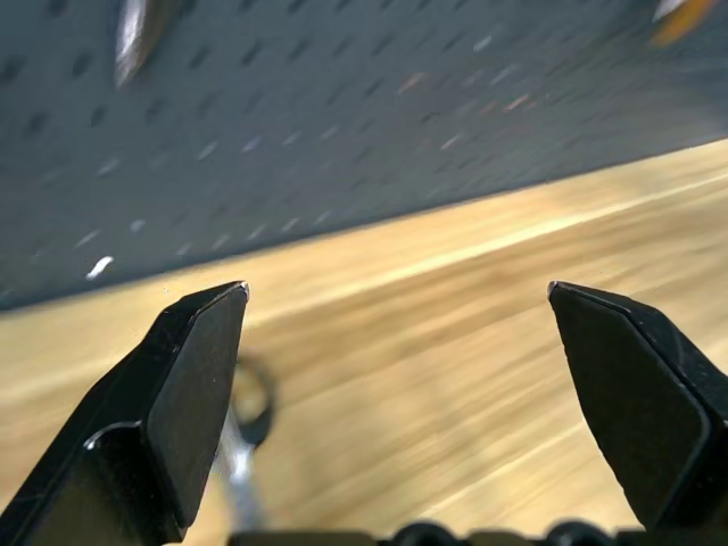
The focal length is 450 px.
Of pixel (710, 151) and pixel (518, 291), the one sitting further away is pixel (710, 151).
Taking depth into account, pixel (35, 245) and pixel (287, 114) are 0.155 m apart.
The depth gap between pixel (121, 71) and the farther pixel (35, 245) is 0.050 m.
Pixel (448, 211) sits 0.370 m from the camera.
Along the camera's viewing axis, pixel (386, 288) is 0.309 m out.
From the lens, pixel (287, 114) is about 0.245 m away.
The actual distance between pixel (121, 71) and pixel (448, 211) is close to 0.253 m.
